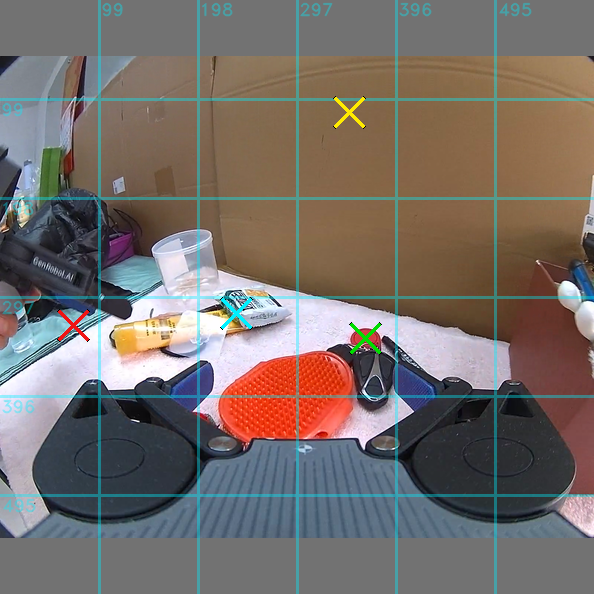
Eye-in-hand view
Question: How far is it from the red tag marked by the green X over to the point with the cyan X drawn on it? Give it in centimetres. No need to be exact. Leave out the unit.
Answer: 14

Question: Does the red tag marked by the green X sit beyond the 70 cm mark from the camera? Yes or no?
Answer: no

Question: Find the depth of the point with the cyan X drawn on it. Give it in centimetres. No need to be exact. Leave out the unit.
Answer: 30

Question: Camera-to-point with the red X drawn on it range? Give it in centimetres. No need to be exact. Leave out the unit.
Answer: 32

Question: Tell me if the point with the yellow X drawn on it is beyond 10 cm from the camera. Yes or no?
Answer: yes

